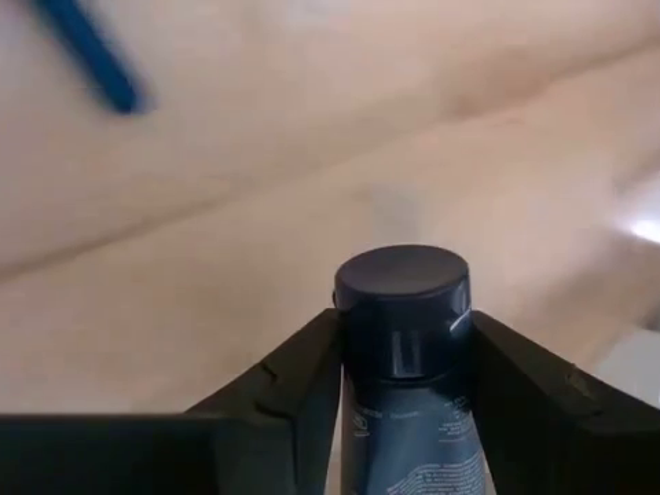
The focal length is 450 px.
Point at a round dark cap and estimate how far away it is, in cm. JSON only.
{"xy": [402, 294], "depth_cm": 8.3}
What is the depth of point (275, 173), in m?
0.14
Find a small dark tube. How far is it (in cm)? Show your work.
Position in the image: (410, 440)
Endpoints: (344, 373), (468, 368)
Apparent span = √((468 - 344)² + (373 - 368)²) = 124 px
Real span ≈ 2.6 cm
Depth = focal length × real span / apparent span = 450 × 2.6 / 124 = 9.4 cm
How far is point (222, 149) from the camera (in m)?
0.13
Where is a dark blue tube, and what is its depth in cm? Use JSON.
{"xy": [77, 32], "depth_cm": 9.8}
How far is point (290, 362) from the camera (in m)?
0.07
